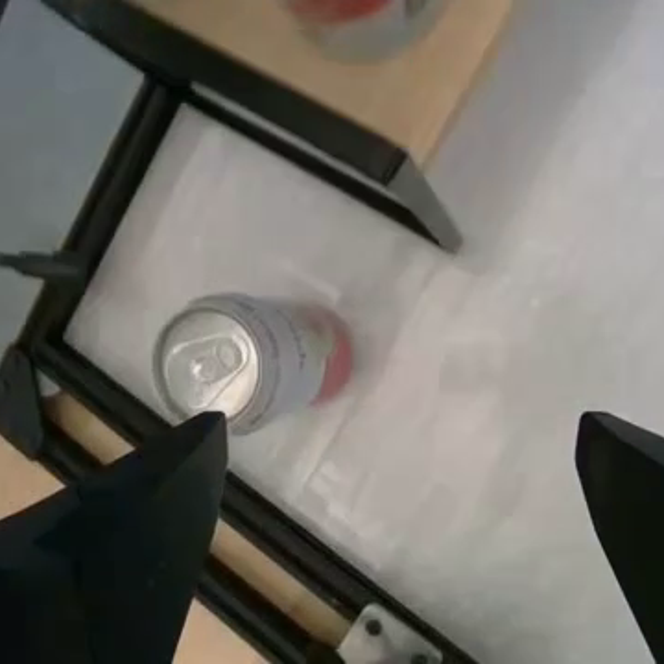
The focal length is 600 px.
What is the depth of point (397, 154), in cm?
19.5
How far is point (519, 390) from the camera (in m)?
0.335
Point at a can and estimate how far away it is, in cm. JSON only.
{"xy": [253, 356], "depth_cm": 24.8}
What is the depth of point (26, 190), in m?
1.416
